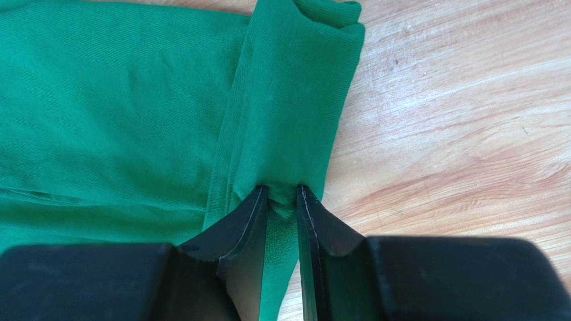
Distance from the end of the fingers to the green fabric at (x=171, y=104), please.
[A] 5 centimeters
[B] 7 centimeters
[B] 7 centimeters

